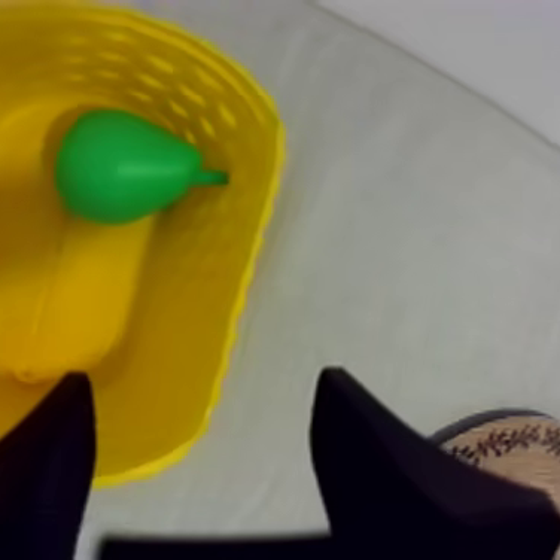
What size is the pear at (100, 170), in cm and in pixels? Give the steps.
Physical size ≈ 7.3 cm
Edge pixels: (56, 189), (179, 138)
Size in the image = √((179 − 56)² + (189 − 138)²) = 133 px
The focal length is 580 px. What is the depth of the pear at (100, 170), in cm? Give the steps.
Distance from the camera = focal length × physical size / size in the image = 580 × 7.3 / 133 = 31.8 cm
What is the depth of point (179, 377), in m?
0.29
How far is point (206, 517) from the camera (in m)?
0.37
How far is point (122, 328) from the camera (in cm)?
35.9
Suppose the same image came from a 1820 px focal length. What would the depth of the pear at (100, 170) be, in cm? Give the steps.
Distance from the camera = focal length × physical size / size in the image = 1820 × 7.3 / 133 = 99.9 cm
